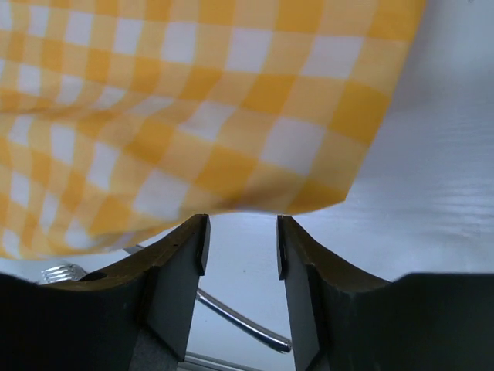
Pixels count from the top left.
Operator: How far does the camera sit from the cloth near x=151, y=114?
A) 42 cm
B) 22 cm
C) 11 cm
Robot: B
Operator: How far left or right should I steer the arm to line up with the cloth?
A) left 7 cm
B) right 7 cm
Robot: A
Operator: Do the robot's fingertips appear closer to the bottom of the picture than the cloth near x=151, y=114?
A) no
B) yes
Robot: B
